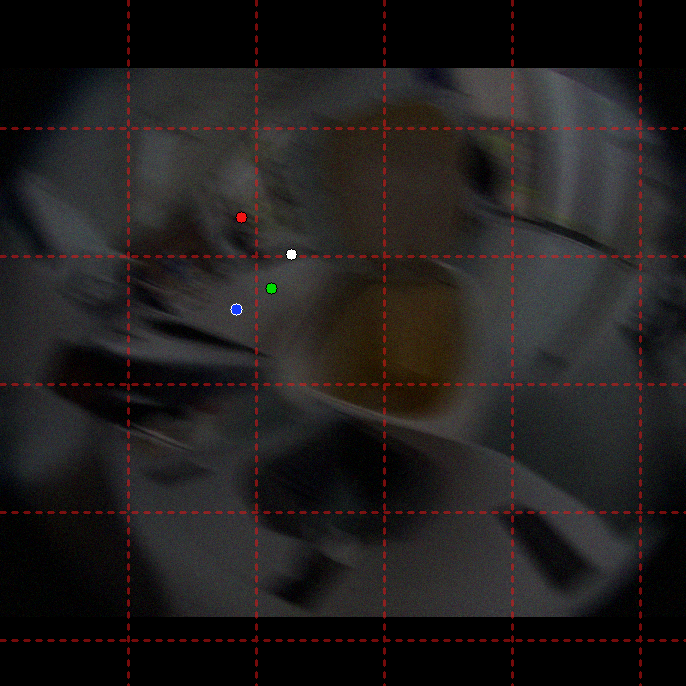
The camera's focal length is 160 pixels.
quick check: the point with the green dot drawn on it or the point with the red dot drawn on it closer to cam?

the point with the green dot drawn on it

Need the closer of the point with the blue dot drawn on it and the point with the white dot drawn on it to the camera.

the point with the blue dot drawn on it

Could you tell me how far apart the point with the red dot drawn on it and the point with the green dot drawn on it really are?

~2.47 m

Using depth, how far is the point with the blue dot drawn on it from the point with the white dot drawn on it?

~1.78 m

